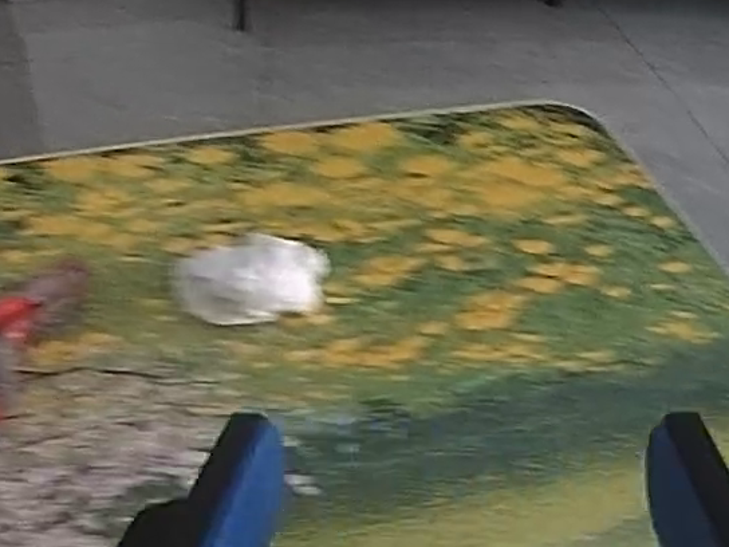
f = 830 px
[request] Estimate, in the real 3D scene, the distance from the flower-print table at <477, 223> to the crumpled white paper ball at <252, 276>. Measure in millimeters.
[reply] Somewhere around 131mm.
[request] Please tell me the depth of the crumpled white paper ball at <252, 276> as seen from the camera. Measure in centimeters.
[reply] It's roughly 33.2cm from the lens.
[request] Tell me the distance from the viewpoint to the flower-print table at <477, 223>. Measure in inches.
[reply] Close to 16.6in.
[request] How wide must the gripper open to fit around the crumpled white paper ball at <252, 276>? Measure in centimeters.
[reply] I'd estimate 3.9cm.
